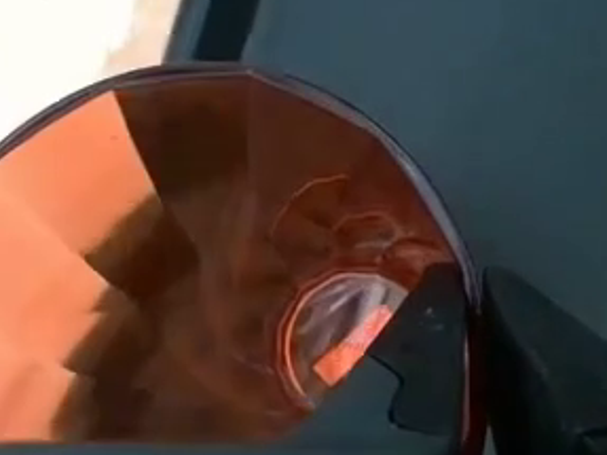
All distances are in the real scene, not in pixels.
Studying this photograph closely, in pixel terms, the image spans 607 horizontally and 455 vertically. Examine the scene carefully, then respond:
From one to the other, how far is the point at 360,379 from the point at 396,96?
0.197m

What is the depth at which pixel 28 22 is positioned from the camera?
28.2 cm

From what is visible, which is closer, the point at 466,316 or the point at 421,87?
the point at 466,316

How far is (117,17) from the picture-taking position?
0.275 meters

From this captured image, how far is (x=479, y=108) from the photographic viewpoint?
24.7 cm

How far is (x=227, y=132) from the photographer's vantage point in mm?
116

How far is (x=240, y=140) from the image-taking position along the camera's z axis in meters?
0.117

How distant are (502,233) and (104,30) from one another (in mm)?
172

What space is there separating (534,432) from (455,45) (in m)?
0.203

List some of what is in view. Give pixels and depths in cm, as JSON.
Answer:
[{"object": "amber cup", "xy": [144, 284], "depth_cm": 12.7}]

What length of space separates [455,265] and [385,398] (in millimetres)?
43

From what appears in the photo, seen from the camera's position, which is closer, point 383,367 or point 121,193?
point 383,367

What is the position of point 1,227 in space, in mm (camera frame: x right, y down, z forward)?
(-47, 0, 115)

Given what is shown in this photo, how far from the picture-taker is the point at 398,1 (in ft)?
0.830

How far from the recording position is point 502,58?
0.246m

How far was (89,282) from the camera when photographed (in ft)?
0.404

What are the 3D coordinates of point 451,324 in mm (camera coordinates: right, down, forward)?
(18, 12, 81)

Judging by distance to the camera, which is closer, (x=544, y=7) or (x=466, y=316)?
(x=466, y=316)
